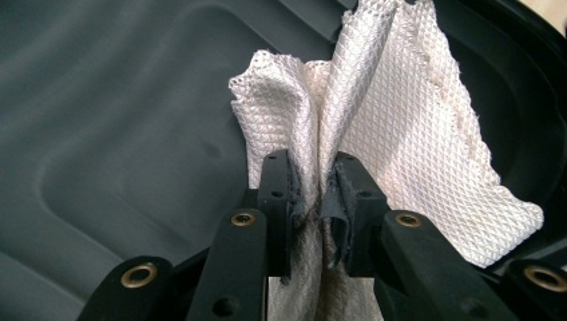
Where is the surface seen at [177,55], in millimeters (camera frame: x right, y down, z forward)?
(-59, -59, 161)

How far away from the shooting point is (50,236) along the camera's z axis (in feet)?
0.480

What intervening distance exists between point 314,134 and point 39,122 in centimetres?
14.3

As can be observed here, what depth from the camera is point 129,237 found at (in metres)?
0.151

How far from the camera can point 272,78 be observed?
0.100 metres

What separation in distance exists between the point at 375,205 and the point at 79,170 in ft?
0.487

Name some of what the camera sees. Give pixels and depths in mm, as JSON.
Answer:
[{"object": "ribbed tray floor", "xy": [121, 121], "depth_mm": 153}, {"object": "gathered cloth", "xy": [400, 134], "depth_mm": 141}]

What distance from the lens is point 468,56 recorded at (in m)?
0.172

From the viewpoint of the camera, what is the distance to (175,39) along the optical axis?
161mm

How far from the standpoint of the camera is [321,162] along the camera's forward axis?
95 mm

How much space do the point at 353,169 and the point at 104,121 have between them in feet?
0.436

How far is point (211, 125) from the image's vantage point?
0.531ft

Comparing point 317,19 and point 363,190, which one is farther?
point 317,19

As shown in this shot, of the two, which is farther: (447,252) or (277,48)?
(277,48)

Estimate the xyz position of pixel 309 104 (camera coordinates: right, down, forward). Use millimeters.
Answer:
(9, -18, 96)

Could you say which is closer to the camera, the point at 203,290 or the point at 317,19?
the point at 203,290

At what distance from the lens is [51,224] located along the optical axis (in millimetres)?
146

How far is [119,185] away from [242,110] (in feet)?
0.285
